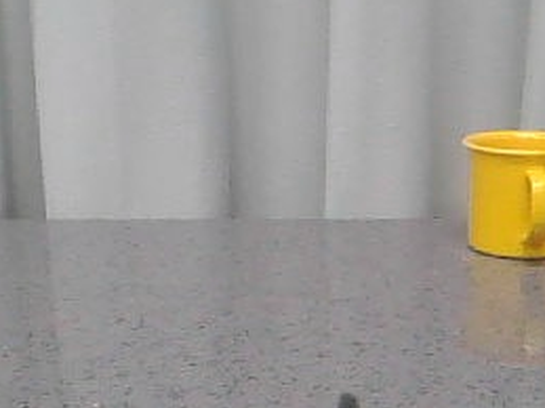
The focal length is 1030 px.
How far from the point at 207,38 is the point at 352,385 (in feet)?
1.120

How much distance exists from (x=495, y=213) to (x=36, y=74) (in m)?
0.324

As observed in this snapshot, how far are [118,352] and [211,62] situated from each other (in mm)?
286

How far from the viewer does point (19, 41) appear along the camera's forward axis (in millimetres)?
729

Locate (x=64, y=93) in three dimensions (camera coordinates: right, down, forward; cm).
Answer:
(-14.1, -7.4, 71.9)

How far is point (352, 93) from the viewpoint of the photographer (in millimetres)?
710

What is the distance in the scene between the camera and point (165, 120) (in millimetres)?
721

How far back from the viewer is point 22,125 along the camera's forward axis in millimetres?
743

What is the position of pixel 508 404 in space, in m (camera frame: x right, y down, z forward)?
(0.095, 0.081, 0.409)

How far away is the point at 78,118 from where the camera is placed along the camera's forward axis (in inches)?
28.45

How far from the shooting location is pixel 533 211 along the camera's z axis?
599mm

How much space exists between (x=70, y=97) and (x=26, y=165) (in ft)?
0.218

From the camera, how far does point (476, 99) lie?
0.718 m

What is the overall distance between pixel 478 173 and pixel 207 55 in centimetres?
20.5

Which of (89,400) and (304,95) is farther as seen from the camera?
(304,95)

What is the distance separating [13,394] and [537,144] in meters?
0.378

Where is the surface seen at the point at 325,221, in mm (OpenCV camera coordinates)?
(37, 13, 732)

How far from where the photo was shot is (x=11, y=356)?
0.479 metres

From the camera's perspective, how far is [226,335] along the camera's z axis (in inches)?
19.68
